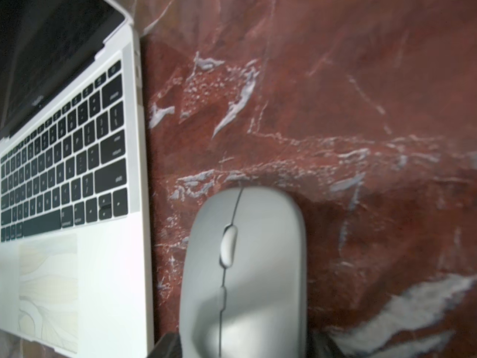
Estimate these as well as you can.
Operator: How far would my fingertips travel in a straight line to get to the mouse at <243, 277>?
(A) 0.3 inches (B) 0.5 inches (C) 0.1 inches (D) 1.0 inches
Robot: D
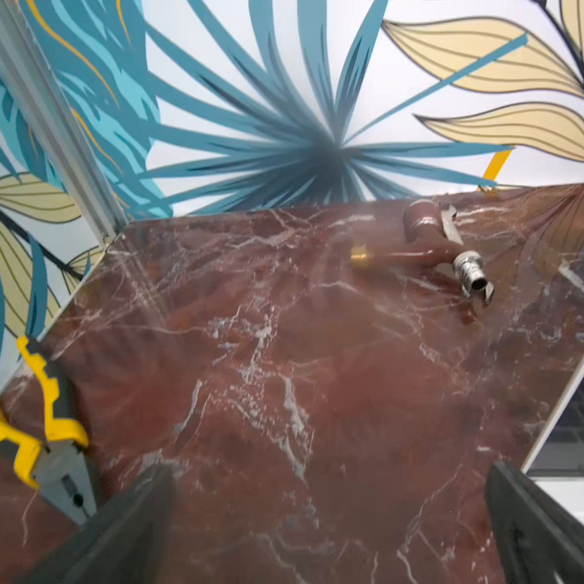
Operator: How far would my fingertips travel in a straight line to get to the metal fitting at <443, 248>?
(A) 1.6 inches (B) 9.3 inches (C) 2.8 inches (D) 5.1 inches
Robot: B
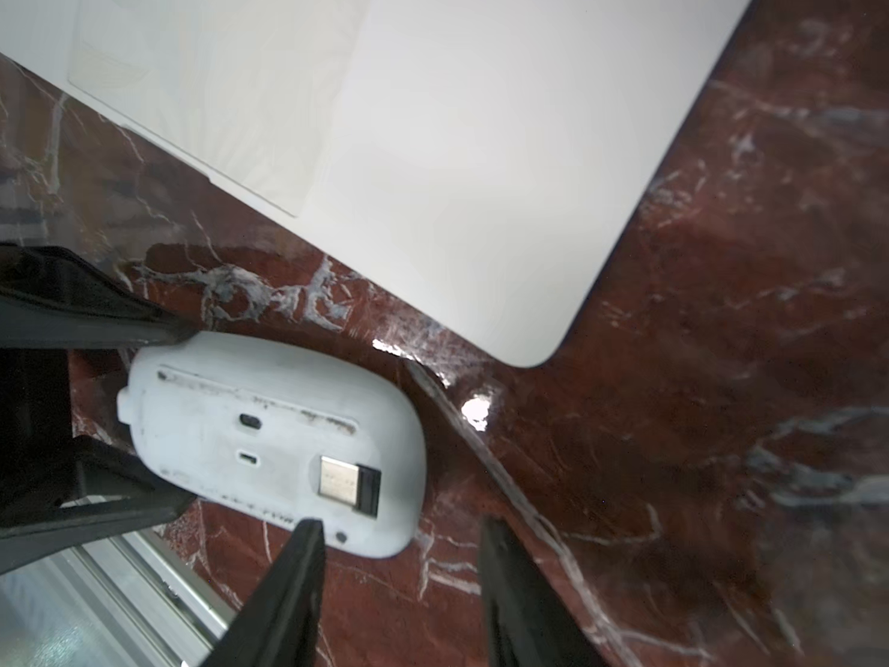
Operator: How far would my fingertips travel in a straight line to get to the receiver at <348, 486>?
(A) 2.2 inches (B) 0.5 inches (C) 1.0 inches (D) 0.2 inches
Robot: C
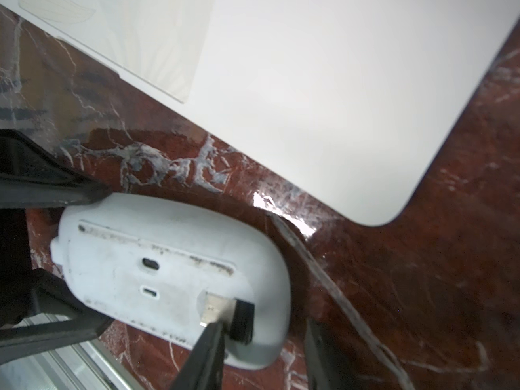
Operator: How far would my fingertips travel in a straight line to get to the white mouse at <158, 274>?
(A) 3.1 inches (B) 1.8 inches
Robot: B
